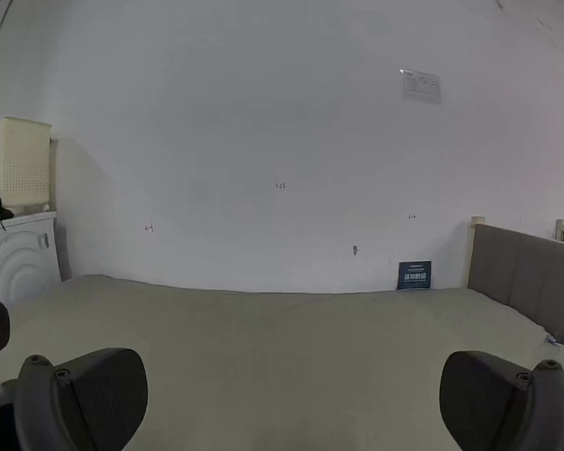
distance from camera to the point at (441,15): 38.2in
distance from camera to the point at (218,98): 43.4in
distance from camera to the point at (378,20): 39.6in
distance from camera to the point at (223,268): 47.1in
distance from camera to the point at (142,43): 42.1in
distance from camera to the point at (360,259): 45.8in
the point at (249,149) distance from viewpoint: 44.3in
